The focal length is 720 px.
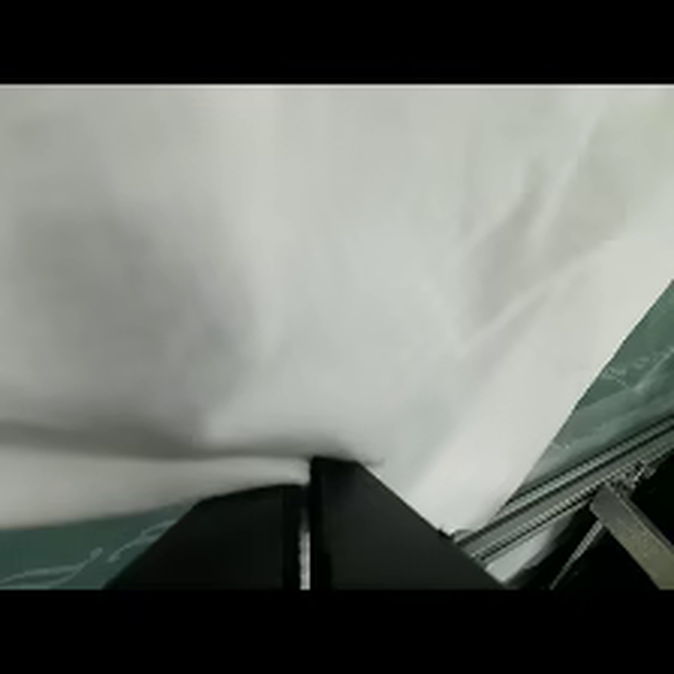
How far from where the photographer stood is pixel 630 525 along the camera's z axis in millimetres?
435

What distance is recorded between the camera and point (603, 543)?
480 millimetres
